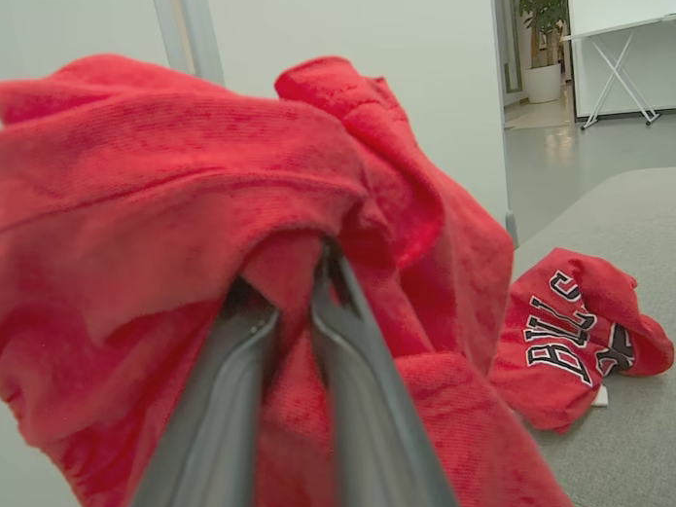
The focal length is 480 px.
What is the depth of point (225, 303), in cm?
8.4
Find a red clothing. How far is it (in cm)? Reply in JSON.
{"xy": [579, 338], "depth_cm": 44.9}
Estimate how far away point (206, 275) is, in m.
0.081
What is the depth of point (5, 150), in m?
0.088
